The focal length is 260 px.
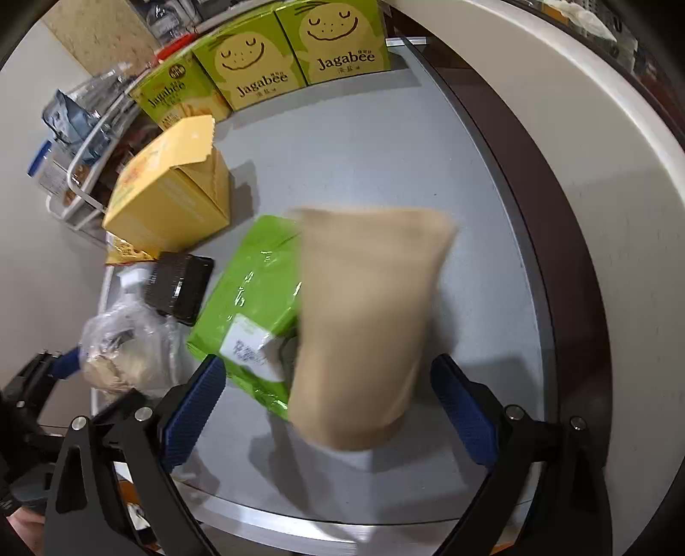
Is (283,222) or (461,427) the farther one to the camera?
(283,222)

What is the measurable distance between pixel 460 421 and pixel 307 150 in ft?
0.718

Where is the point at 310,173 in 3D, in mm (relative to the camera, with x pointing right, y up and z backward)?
(-15, 90, -193)

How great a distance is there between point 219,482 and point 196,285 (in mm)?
144

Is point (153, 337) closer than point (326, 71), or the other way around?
point (153, 337)

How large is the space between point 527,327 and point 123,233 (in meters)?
0.283

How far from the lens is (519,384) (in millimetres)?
108

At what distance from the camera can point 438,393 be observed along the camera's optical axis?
103 millimetres

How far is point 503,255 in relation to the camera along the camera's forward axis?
0.433 ft

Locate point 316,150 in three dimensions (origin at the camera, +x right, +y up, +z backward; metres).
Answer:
(-0.011, 0.116, -0.201)

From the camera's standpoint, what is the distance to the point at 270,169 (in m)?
0.208

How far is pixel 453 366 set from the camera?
95 millimetres

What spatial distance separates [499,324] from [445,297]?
0.115ft

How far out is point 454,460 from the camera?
105mm

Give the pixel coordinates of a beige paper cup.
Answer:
(364, 325)

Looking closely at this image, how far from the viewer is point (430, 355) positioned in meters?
0.129

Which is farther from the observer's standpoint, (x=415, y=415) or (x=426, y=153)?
(x=426, y=153)

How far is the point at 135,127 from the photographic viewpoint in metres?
0.495
